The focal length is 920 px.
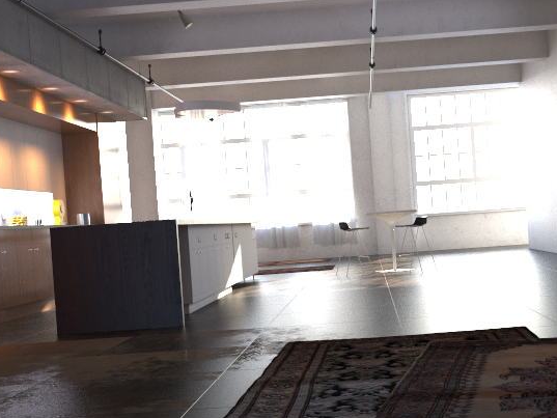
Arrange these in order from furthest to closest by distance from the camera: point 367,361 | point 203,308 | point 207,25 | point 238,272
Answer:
point 207,25
point 238,272
point 203,308
point 367,361

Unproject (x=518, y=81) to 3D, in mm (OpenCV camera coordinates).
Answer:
(4949, -2638, 18774)

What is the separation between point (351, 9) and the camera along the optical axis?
13.4 meters

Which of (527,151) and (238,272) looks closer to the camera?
(238,272)

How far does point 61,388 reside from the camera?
17.3 feet

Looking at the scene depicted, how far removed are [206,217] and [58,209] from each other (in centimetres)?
908

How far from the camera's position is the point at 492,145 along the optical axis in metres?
21.8

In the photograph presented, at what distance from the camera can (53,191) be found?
44.3 feet

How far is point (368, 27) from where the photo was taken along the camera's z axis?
43.8 feet

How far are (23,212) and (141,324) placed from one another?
17.3 feet

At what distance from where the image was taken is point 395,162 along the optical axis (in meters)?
21.7

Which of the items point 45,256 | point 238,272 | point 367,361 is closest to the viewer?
point 367,361

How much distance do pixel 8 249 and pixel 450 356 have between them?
6.47 m

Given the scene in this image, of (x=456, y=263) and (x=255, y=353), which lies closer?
(x=255, y=353)

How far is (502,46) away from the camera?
16010 mm

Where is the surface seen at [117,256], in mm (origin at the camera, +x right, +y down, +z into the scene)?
(-1432, 429, 8328)

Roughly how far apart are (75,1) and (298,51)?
620 cm

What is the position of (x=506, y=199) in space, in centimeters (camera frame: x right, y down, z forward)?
(547, -23, 2173)

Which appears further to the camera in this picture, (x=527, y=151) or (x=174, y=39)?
(x=527, y=151)

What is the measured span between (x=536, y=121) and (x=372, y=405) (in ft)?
47.2

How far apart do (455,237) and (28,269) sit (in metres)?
13.0

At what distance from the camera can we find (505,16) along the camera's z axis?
13.2 metres

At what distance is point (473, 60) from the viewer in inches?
632
